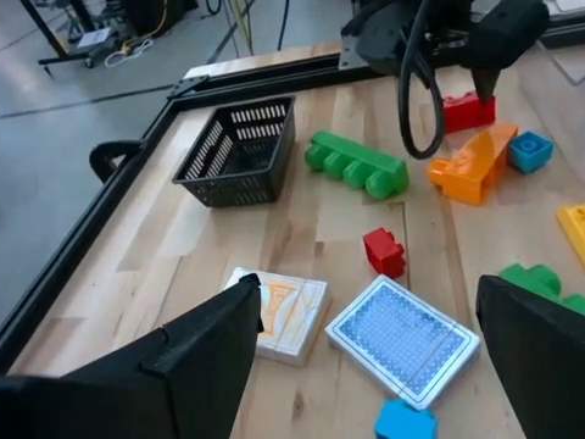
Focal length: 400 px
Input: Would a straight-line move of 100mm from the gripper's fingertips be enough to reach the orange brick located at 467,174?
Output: No.
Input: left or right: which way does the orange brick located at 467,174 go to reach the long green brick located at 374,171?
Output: Left.
